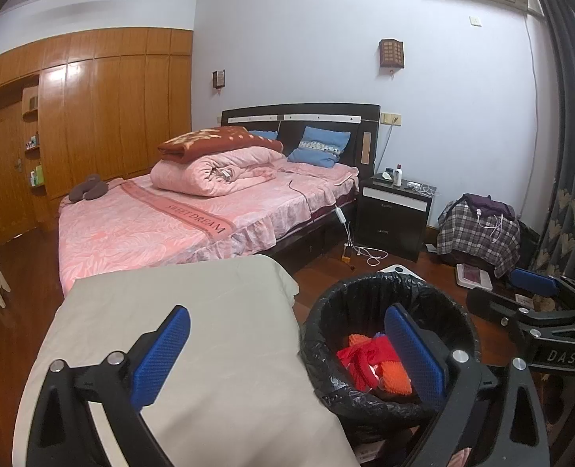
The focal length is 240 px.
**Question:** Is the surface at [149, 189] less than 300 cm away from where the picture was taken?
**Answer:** yes

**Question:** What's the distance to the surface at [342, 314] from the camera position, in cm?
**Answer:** approximately 47.0 cm

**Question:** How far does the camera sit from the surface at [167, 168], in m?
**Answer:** approximately 1.295 m

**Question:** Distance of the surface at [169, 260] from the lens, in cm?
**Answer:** approximately 77.1 cm

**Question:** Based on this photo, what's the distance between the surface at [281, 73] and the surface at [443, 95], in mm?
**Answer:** approximately 1529 mm

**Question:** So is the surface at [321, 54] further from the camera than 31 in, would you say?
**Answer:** yes

